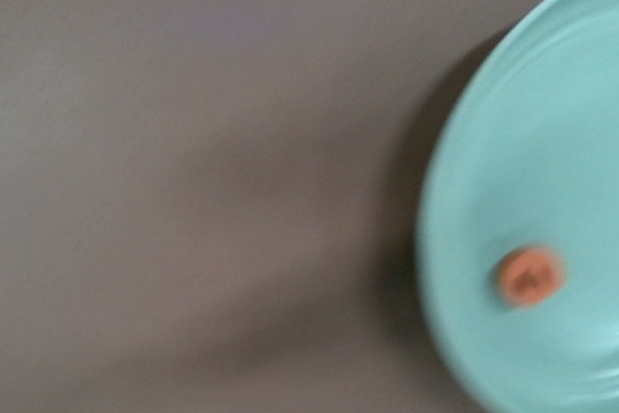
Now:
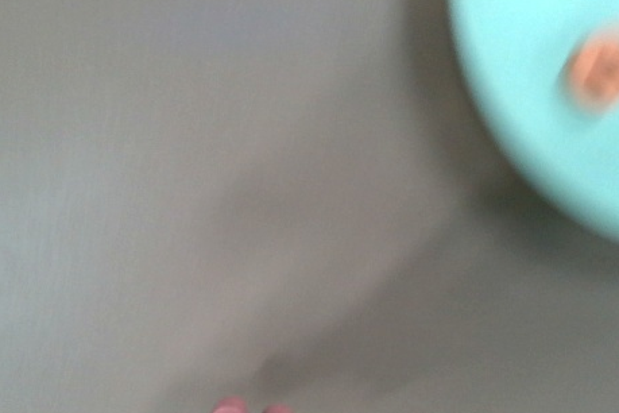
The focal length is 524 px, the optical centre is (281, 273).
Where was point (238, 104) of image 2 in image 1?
[213, 235]
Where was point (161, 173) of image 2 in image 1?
[130, 276]
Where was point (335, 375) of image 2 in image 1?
out of view
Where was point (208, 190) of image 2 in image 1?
[168, 300]
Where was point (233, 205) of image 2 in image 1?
[187, 317]
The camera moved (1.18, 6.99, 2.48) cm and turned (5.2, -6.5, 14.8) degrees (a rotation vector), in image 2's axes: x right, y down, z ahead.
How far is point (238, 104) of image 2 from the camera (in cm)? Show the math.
Match in image 1: (213, 235)
Lens distortion: small
Without the rotation = (213, 235) rotated by (-5.2, 6.5, -14.8) degrees = (271, 293)
Parallax in y = 293 - 104 = 189 px
Pixels from centre = 293 - 273 = 20 px
Depth = (focal length * move down - pixels from centre * move ahead) / parallax = (524 * 6.99 - 20 * 2.48) / 189 = (3662.76 - 49.6) / 189 = 3613.16 / 189 = 19.1 cm
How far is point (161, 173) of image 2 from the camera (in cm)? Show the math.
Match in image 1: (130, 276)
Lens distortion: small
Without the rotation = (130, 276) rotated by (-5.2, 6.5, -14.8) degrees = (203, 353)
Parallax in y = 353 - 173 = 180 px
Pixels from centre = 353 - 273 = 80 px
Depth = (focal length * move down - pixels from centre * move ahead) / parallax = (524 * 6.99 - 80 * 2.48) / 180 = (3662.76 - 198.4) / 180 = 3464.36 / 180 = 19.2 cm
